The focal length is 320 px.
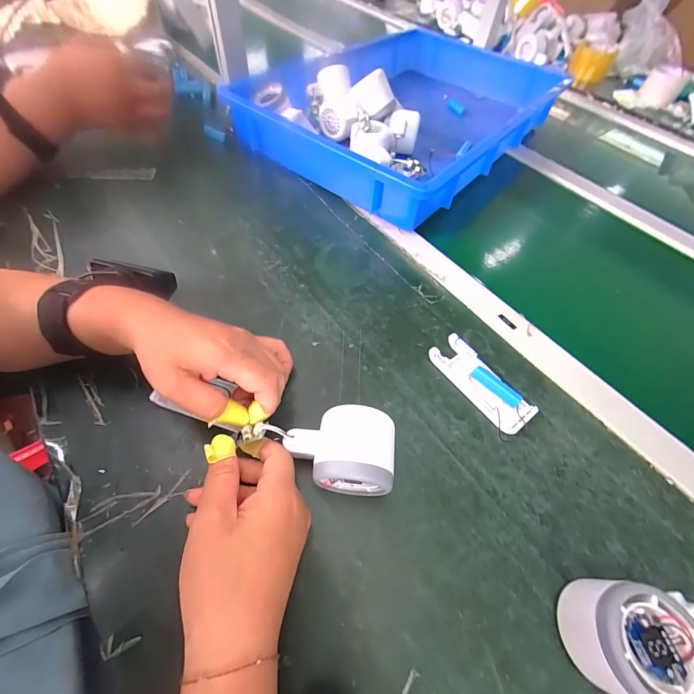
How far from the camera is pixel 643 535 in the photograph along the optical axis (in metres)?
0.257

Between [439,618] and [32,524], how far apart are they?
28.4 cm

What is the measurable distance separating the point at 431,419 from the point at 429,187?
25.2 cm

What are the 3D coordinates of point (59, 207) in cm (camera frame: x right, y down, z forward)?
(-37.4, -18.1, 41.8)

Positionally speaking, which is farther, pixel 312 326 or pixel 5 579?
pixel 312 326

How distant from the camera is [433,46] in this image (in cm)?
67.9

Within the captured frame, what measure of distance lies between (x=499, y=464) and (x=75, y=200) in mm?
600

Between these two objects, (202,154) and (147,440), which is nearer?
(147,440)

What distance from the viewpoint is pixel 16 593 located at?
0.189 meters

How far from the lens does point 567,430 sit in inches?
11.79

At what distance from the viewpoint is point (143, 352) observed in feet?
0.751

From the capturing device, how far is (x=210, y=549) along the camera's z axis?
0.572 feet

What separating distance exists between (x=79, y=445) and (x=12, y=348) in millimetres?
99

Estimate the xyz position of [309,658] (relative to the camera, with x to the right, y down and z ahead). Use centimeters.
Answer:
(-2.4, 19.9, 20.5)

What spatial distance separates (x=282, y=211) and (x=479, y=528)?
42.6 cm

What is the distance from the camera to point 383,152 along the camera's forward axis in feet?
1.503

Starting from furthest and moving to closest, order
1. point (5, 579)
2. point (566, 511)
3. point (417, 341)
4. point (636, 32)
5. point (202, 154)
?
point (636, 32) → point (202, 154) → point (417, 341) → point (566, 511) → point (5, 579)

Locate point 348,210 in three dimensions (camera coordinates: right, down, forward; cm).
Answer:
(0.2, -18.9, 44.7)

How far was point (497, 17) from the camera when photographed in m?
0.783

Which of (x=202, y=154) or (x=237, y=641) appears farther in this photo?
(x=202, y=154)

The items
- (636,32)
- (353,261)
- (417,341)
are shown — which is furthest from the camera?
(636,32)

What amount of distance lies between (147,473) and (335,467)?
15.7 centimetres

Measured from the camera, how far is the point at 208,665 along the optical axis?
0.492 ft
